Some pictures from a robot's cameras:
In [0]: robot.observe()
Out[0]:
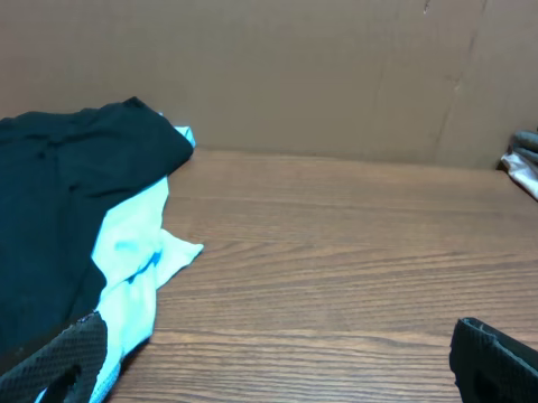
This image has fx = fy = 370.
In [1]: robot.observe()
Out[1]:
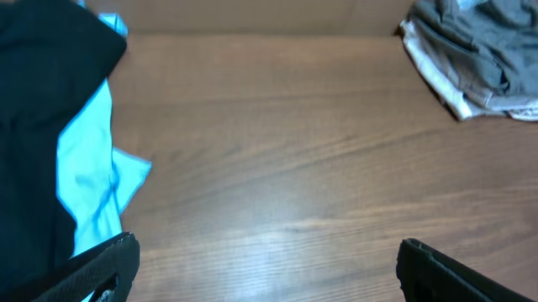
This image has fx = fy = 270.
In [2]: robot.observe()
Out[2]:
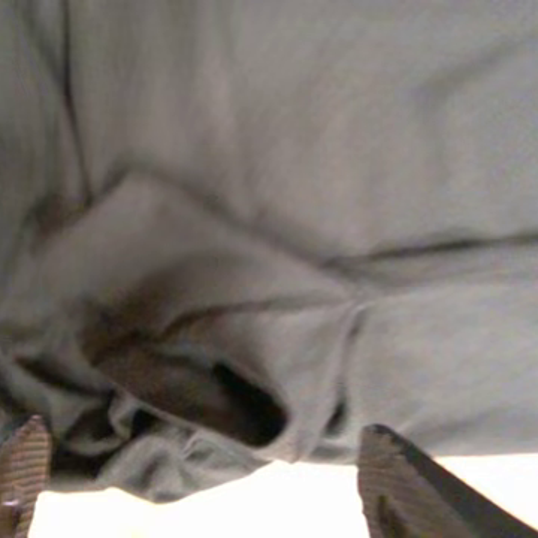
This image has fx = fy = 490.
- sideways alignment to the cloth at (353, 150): 6.6 cm to the right
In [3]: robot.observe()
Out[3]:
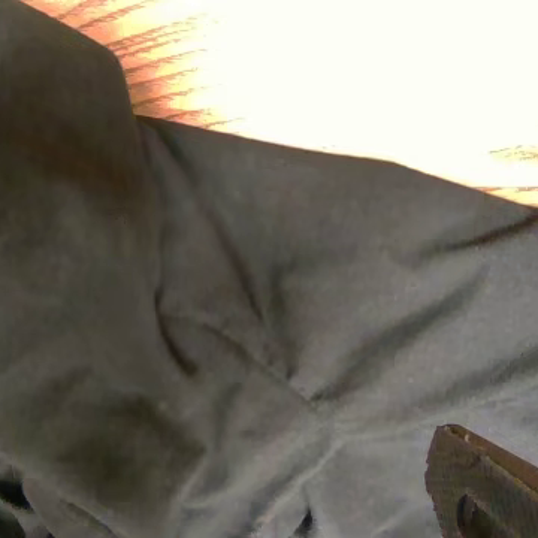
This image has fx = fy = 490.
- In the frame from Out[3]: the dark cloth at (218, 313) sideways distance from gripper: 0.7 cm to the right
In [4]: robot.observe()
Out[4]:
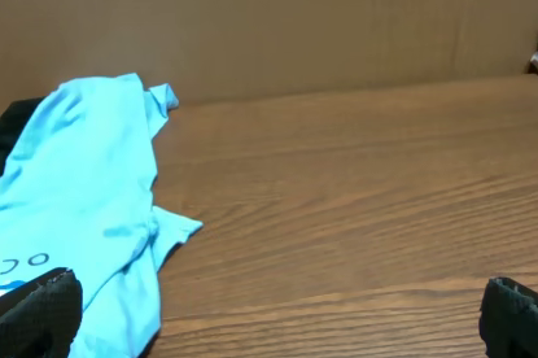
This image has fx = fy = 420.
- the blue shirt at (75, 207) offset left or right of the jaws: 19.1 cm to the left
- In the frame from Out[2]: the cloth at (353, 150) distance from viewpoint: 21.5 cm
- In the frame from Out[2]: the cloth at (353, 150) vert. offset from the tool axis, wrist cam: 2.5 cm up
